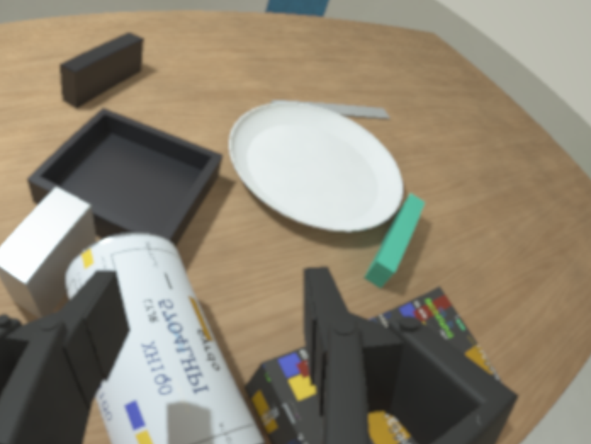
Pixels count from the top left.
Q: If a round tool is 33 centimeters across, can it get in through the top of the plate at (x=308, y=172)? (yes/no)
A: no
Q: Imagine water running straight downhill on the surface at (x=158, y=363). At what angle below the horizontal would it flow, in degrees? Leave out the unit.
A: 2
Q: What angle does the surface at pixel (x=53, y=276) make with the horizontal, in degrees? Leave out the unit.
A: 90
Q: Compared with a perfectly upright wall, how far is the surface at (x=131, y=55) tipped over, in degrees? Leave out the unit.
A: 1
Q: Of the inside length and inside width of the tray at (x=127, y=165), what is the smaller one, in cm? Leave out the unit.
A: 8
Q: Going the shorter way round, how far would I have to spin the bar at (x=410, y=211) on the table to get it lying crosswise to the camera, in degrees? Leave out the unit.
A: 60
